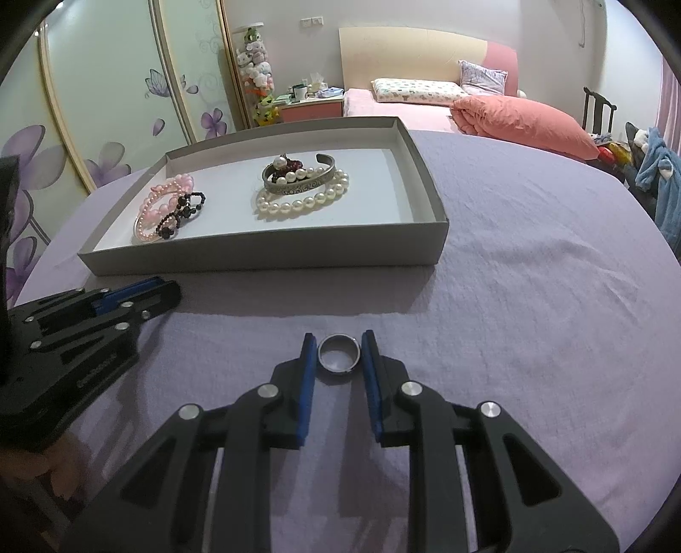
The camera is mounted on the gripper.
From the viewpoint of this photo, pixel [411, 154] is 207 millimeters away.
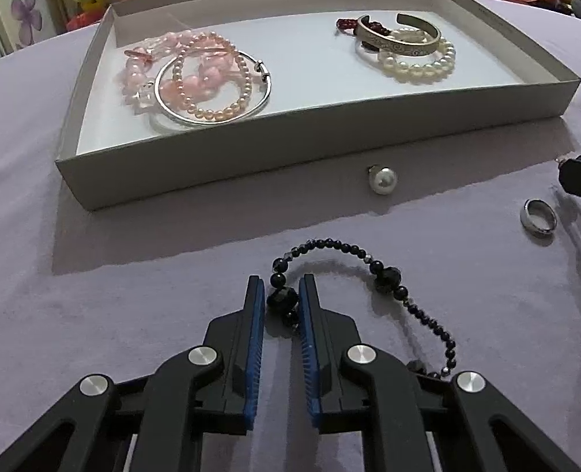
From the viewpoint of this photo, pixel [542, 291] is 130 millimeters away.
